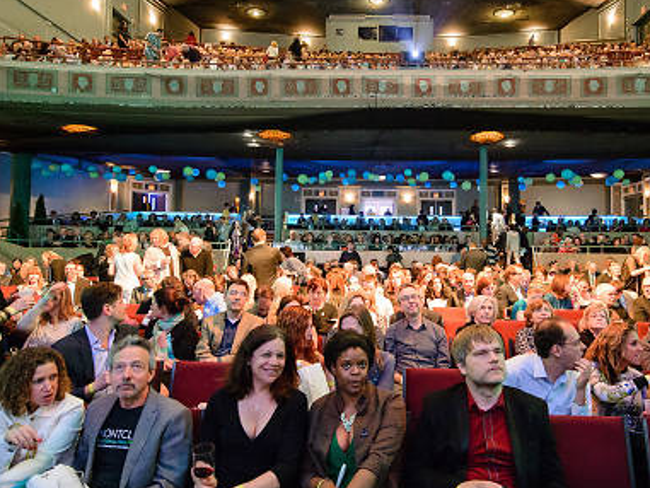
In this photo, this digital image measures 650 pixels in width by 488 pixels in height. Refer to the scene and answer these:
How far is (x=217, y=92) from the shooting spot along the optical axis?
41.6ft

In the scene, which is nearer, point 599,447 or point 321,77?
point 599,447

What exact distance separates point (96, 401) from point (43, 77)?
470 inches

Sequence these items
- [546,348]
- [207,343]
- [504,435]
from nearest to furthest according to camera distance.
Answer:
1. [504,435]
2. [546,348]
3. [207,343]

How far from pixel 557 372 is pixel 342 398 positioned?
1.21 m

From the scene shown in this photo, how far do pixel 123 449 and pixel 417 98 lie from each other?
453 inches

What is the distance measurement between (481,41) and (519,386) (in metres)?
22.9

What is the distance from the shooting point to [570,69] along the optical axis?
1203cm

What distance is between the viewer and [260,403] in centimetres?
234

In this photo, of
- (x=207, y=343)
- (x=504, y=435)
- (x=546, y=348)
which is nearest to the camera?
(x=504, y=435)

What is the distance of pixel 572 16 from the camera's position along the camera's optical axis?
2109 centimetres

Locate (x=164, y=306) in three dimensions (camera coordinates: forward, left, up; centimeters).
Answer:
(397, 113, -44)

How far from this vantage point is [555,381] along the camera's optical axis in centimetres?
274

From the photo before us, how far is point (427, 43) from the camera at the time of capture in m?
21.5

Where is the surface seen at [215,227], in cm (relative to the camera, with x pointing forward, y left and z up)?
(1715, 335, 53)

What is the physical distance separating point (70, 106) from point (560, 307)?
36.9 feet

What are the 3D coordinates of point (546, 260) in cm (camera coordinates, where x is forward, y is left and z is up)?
(1321, -566, -40)

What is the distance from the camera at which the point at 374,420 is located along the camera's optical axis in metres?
2.23

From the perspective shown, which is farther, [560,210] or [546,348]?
[560,210]

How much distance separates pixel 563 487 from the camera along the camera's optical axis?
6.79 feet

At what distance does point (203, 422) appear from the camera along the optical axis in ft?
7.53

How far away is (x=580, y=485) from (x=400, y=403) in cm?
85

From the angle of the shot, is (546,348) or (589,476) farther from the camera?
(546,348)
